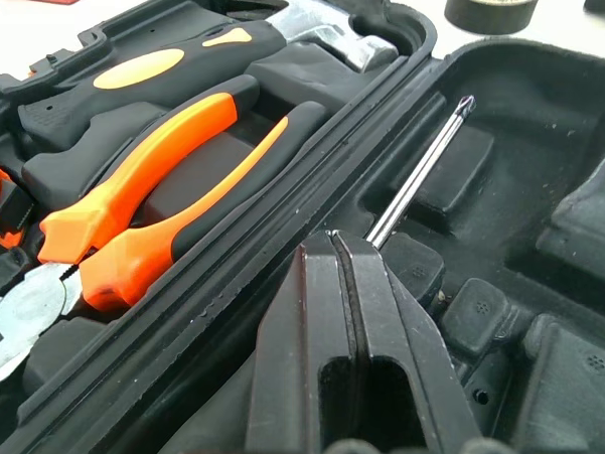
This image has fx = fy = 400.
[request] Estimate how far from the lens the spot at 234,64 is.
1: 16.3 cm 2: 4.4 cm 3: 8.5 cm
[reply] 1
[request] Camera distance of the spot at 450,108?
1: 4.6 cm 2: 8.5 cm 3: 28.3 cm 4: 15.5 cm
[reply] 4
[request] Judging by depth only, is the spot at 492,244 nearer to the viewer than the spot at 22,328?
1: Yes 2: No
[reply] 2
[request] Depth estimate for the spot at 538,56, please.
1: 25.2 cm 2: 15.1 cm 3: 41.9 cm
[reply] 2
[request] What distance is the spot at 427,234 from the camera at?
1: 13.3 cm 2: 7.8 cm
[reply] 1
